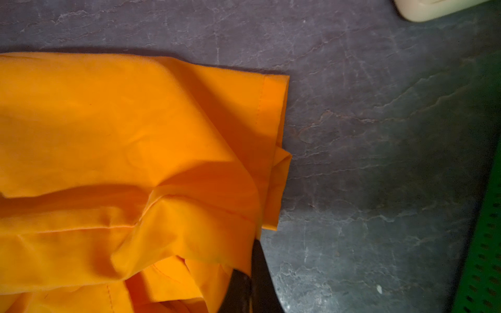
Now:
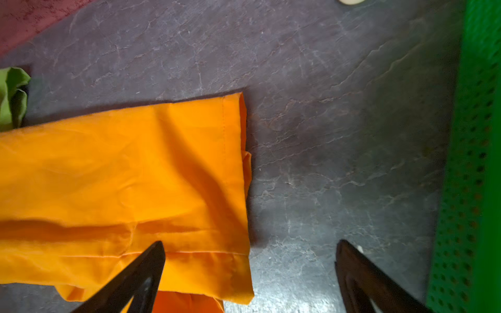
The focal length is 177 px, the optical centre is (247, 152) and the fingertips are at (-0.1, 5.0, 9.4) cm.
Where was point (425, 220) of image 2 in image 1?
[447, 267]
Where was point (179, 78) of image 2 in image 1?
[189, 47]
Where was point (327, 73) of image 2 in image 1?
[371, 90]
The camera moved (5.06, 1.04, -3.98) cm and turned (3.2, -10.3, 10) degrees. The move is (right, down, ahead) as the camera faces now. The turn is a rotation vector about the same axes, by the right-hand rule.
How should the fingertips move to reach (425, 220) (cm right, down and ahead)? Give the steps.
Same point in image 1: (447, 267)
Lens distortion: small
Without the rotation = (447, 267) rotated by (-3.2, 10.3, -10) degrees = (578, 266)
Disparity in x = 578 − 425 = 153 px
Pixels from centre = 578 − 247 = 331 px
Depth = (focal length × move right − pixels from centre × move ahead) ÷ disparity = (177 × 5.06 − 331 × (-3.98)) ÷ 153 = (895.62 − (-1317.38)) ÷ 153 = 2213 ÷ 153 = 14.5 cm
Right of the camera ≈ 14.7 cm
Down from the camera ≈ 5.2 cm
From the fingertips = (right, down, depth) − fingertips = (14.7, 5.2, 14.5) − (-0.1, 5.0, 9.4) = (14.8, 0.2, 5.1) cm
Is that point where the fingertips would close? no
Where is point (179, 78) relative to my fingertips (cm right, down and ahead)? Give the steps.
Same point in image 1: (189, 47)
Lens distortion: small
Without the rotation = (189, 47) rotated by (-3.2, 10.3, -10) degrees = (209, 73)
Disparity in x = 209 − 179 = 30 px
Pixels from centre = 209 − 247 = -38 px
Depth = (focal length × move right − pixels from centre × move ahead) ÷ disparity = (177 × 5.06 − (-38) × (-3.98)) ÷ 30 = (895.62 − 151.24) ÷ 30 = 744.38 ÷ 30 = 24.8 cm
Right of the camera ≈ -9.6 cm
Down from the camera ≈ -9.7 cm
From the fingertips = (right, down, depth) − fingertips = (-9.6, -9.7, 24.8) − (-0.1, 5.0, 9.4) = (-9.5, -14.7, 15.4) cm
Is that point where the fingertips would close? no
